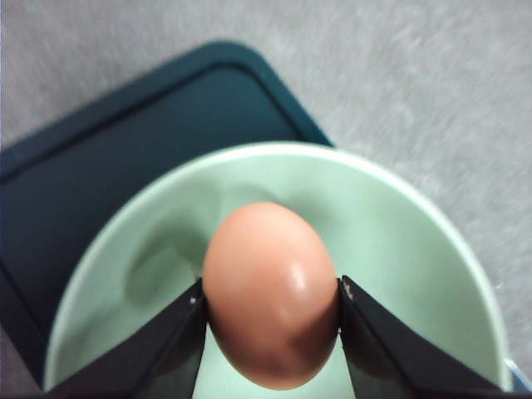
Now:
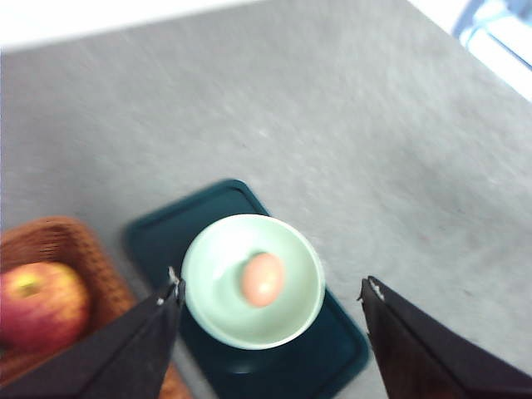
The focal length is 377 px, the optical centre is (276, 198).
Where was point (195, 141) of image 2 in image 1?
out of view
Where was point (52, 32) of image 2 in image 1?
out of view
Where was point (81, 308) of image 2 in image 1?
out of view
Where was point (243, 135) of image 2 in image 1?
out of view
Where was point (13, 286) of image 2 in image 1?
out of view
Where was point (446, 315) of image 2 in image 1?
out of view
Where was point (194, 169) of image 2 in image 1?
[137, 20]
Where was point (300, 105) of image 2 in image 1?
out of view
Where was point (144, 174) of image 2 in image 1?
[17, 40]
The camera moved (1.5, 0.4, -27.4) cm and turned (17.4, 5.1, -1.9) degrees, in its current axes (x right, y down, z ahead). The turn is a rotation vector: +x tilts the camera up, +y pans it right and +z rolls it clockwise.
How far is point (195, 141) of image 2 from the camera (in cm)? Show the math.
Same point in image 1: out of view, so can't triangulate
Estimated depth: about 52.2 cm
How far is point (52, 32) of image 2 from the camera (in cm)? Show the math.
Same point in image 1: out of view, so can't triangulate
Estimated depth: about 55.5 cm
